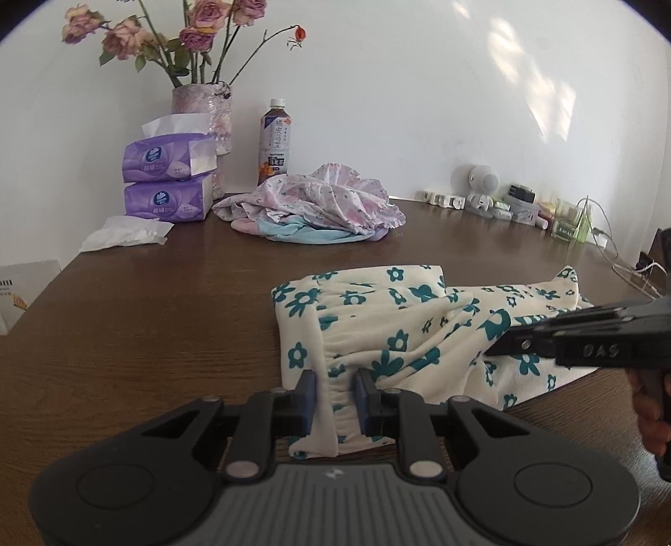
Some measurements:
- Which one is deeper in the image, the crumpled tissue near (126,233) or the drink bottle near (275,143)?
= drink bottle
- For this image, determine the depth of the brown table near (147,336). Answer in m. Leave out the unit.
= 0.220
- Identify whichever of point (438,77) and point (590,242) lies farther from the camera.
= point (590,242)
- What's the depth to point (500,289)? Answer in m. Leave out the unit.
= 0.321
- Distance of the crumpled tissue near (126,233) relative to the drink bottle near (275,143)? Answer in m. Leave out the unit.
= 0.343
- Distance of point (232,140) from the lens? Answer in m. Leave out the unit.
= 0.591
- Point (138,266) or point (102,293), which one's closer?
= point (102,293)
